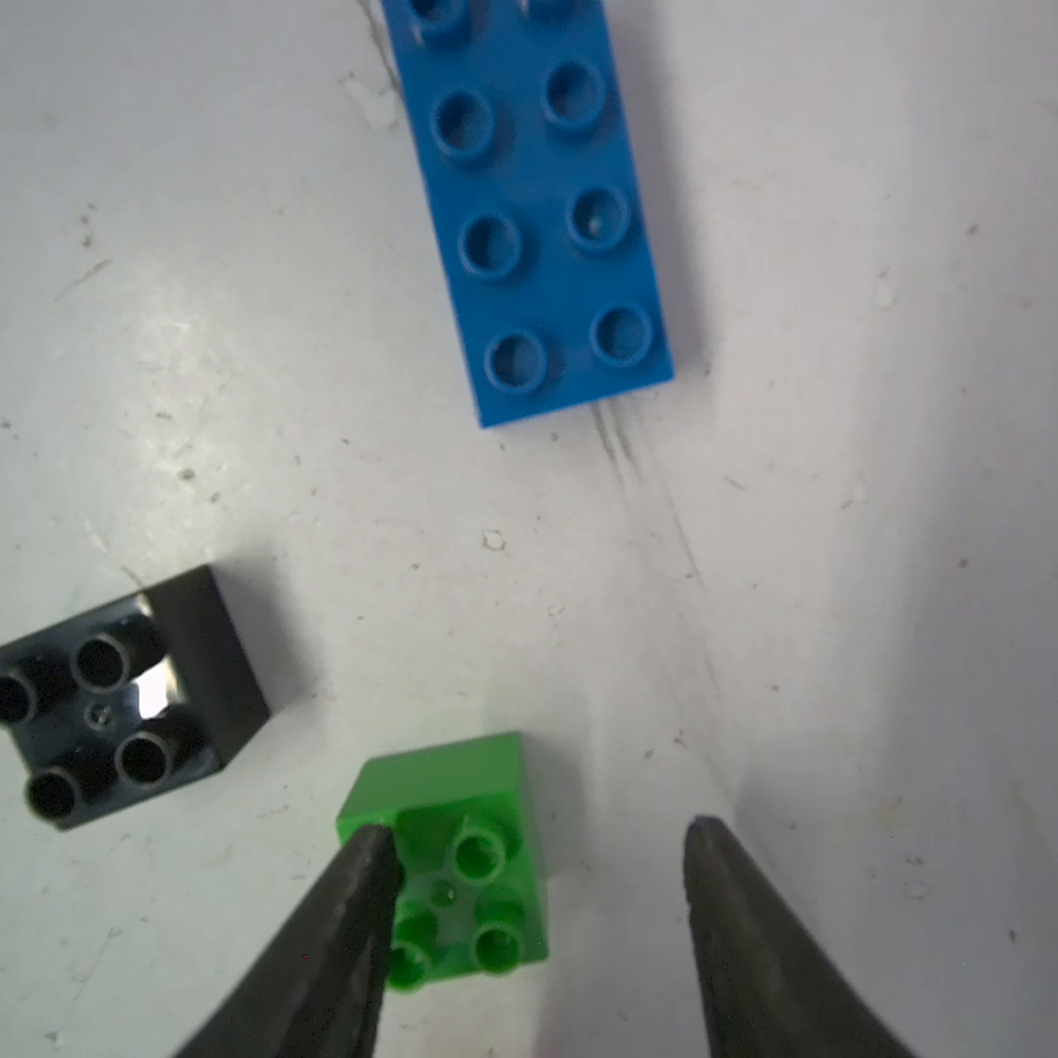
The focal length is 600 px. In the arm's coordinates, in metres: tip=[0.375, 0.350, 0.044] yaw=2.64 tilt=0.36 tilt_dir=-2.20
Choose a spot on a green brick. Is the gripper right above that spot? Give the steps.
Green brick: at (450, 786)
Spot straight below the gripper: (535, 834)
Offset right in the picture ≈ -0.015 m
Offset up in the picture ≈ 0.007 m
Picture right, in the arm's axes = (cos(yaw), sin(yaw)) = (cos(2.64), sin(2.64)) = (-0.877, 0.481)
Picture up, in the arm's axes = (-sin(yaw), cos(yaw)) = (-0.481, -0.877)
Move = offset right · picture right + offset up · picture up = -0.015 · (-0.877, 0.481) + 0.007 · (-0.481, -0.877) = (0.010, -0.013) m
Goal = tip + move = (0.375, 0.350) + (0.010, -0.013) = (0.385, 0.337) m
Distance to move = √(0.010² + (-0.013)²) = 0.016 m
Lined up (within 0.02 m)? 0.016 < 0.02, so yes
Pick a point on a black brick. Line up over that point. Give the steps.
Black brick: at (118, 698)
Spot straight below the gripper: (535, 834)
Offset right in the picture ≈ -0.070 m
Offset up in the picture ≈ 0.022 m
Picture right, in the arm's axes = (cos(yaw), sin(yaw)) = (cos(2.64), sin(2.64)) = (-0.877, 0.481)
Picture up, in the arm's axes = (-sin(yaw), cos(yaw)) = (-0.481, -0.877)
Move = offset right · picture right + offset up · picture up = -0.070 · (-0.877, 0.481) + 0.022 · (-0.481, -0.877) = (0.051, -0.053) m
Goal = tip + move = (0.375, 0.350) + (0.051, -0.053) = (0.426, 0.297) m
Distance to move = √(0.051² + (-0.053)²) = 0.074 m
Lined up before moving (within 0.02 m)? 0.074 ≥ 0.02, so no
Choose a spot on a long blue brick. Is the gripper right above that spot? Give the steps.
Long blue brick: at (541, 209)
Spot straight below the gripper: (535, 834)
Offset right in the picture ≈ 0.000 m
Offset up in the picture ≈ 0.094 m
Picture right, in the arm's axes = (cos(yaw), sin(yaw)) = (cos(2.64), sin(2.64)) = (-0.877, 0.481)
Picture up, in the arm's axes = (-sin(yaw), cos(yaw)) = (-0.481, -0.877)
Move = offset right · picture right + offset up · picture up = 0.000 · (-0.877, 0.481) + 0.094 · (-0.481, -0.877) = (-0.045, -0.082) m
Goal = tip + move = (0.375, 0.350) + (-0.045, -0.082) = (0.330, 0.268) m
Distance to move = √((-0.045)² + (-0.082)²) = 0.094 m
Lined up (within 0.02 m)? 0.094 ≥ 0.02, so no
